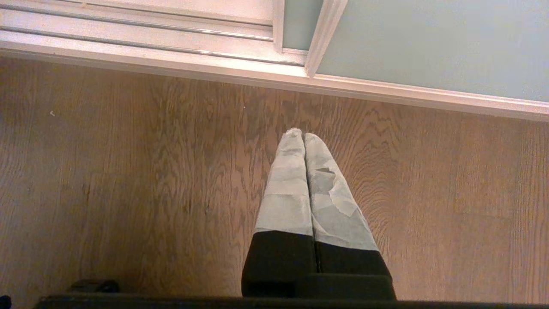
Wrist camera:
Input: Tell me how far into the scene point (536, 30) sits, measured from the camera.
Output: ~30.2 centimeters
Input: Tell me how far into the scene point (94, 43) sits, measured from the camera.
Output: ~52.4 centimeters
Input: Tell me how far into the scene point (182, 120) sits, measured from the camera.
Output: ~59.3 centimeters
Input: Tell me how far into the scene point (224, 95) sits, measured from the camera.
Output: ~59.6 centimeters
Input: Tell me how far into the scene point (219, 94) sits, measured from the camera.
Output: ~59.6 centimeters
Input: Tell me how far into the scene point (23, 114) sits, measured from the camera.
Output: ~58.3 centimeters
